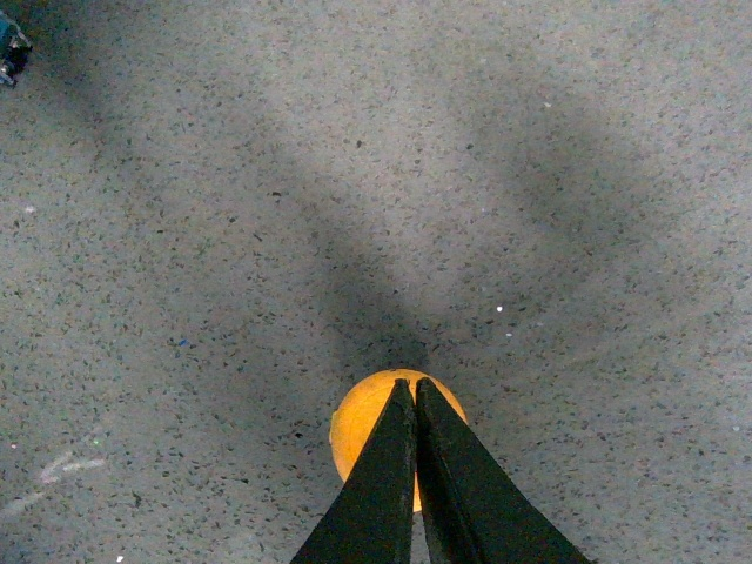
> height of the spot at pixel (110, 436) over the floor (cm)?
0.0 cm
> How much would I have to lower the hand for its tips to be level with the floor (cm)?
10.1 cm
